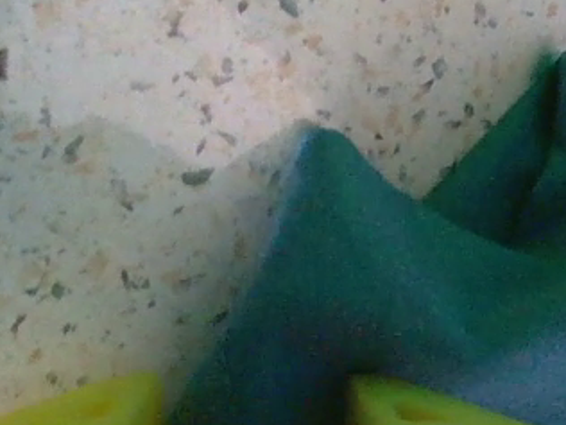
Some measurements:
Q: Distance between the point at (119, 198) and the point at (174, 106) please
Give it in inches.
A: 0.5
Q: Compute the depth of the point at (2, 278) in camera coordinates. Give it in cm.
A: 8.3
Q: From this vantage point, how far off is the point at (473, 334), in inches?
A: 3.8
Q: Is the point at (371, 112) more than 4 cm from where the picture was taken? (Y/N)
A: Y
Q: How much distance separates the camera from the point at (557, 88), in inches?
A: 4.6
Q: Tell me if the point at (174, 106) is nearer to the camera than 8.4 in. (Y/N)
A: Y
